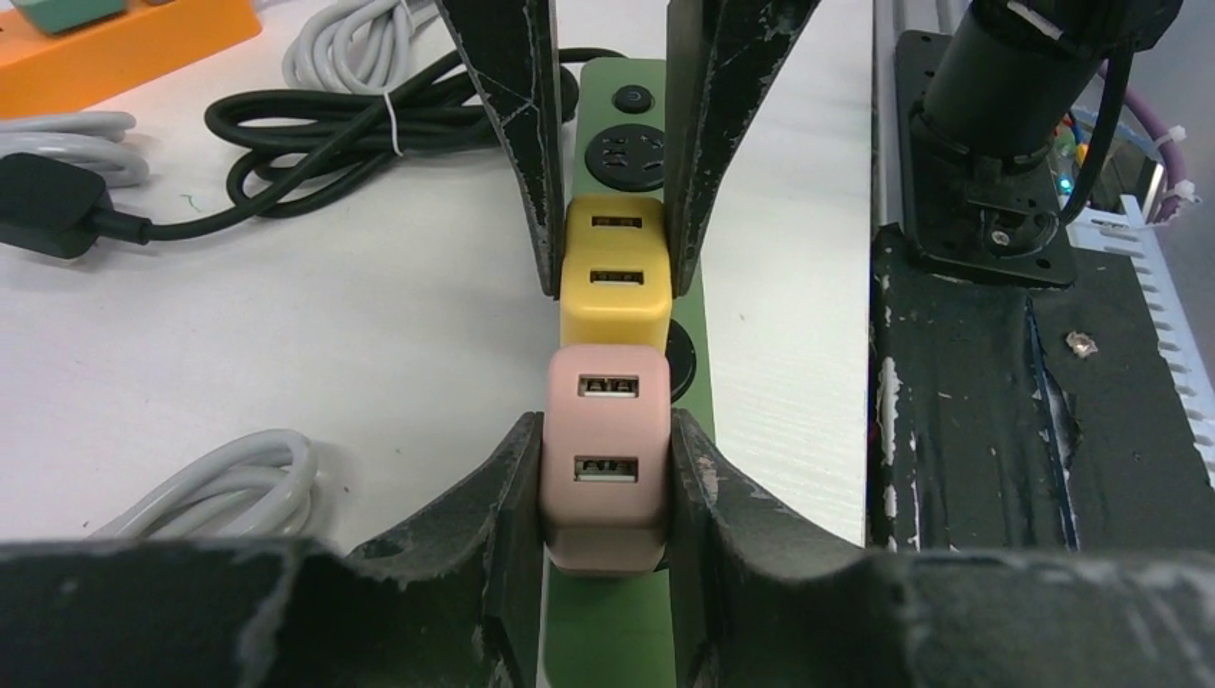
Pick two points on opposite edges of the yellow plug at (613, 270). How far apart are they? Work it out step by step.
Physical span ≈ 2.5 cm
Opposite edges: (563, 268), (669, 273)
Apparent span = √((669 − 563)² + (273 − 268)²) = 106 px
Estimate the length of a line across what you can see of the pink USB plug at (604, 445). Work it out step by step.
Physical span ≈ 4.8 cm
Opposite edges: (601, 575), (608, 345)
Apparent span = √((608 − 601)² + (575 − 345)²) = 230 px
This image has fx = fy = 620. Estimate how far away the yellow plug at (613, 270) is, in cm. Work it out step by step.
Distance = focal length × physical span ÷ apparent span = 620 × 2.5 ÷ 106 = 14.6 cm
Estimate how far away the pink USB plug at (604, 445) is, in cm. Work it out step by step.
Distance = focal length × physical span ÷ apparent span = 620 × 4.8 ÷ 230 = 12.9 cm
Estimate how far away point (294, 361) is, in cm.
23.5
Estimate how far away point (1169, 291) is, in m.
0.272
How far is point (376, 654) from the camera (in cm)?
4.1
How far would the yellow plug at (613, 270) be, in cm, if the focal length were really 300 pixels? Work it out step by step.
Distance = focal length × physical span ÷ apparent span = 300 × 2.5 ÷ 106 = 7.1 cm
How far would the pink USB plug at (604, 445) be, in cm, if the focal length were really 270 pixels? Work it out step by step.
Distance = focal length × physical span ÷ apparent span = 270 × 4.8 ÷ 230 = 5.6 cm
